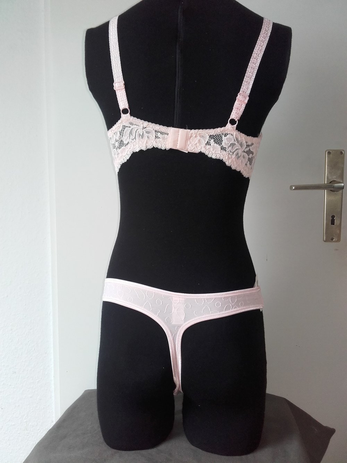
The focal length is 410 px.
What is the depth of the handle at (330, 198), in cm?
96.2
